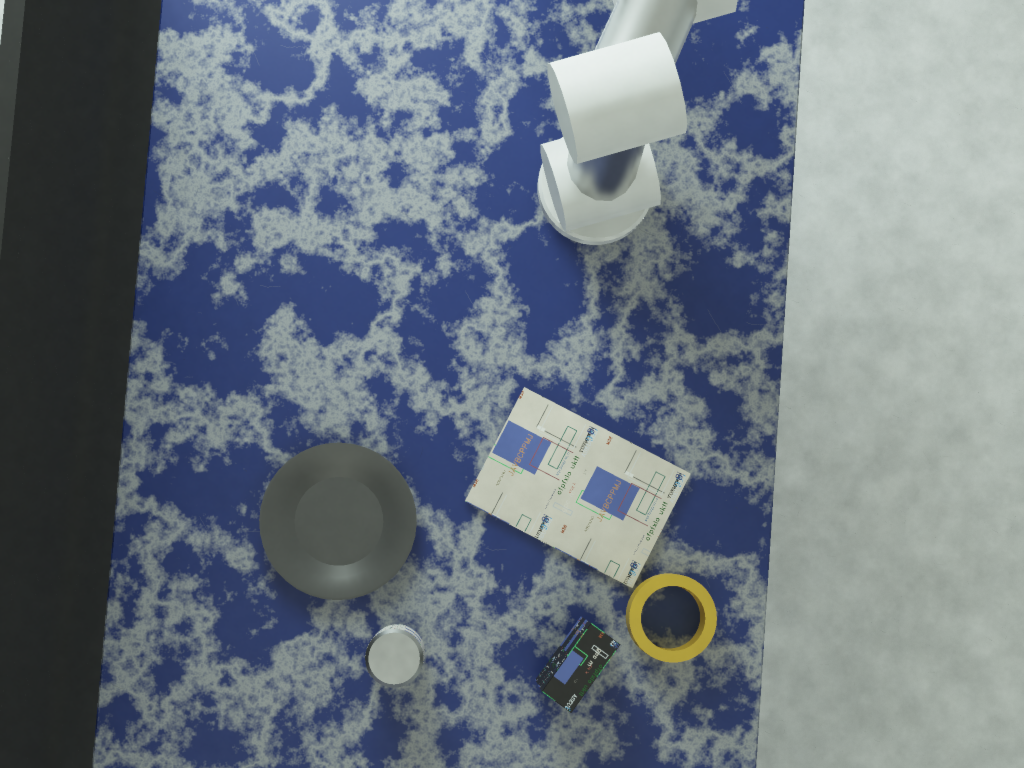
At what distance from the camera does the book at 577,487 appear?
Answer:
It's 7.6 ft away.
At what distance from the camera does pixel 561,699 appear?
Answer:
It's 7.0 ft away.
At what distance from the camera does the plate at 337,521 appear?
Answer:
It's 7.6 ft away.
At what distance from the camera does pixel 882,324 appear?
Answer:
It's 9.9 ft away.
